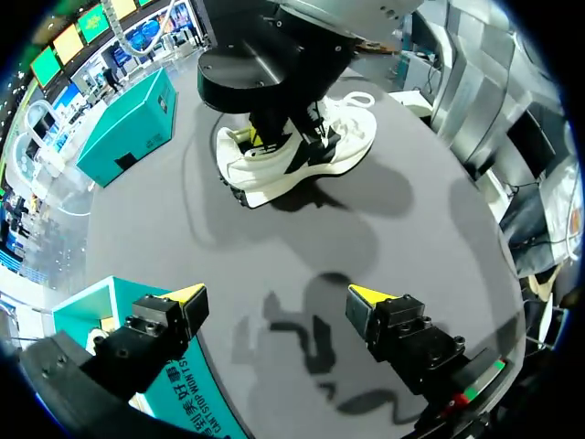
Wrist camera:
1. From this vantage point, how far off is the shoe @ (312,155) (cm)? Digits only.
26.4
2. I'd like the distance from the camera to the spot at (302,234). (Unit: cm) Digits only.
27.8
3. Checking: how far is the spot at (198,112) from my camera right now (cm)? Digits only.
46.4
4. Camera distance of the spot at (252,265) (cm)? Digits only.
26.7
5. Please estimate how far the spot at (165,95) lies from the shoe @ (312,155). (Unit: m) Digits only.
0.549
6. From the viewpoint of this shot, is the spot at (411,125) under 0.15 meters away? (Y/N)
N
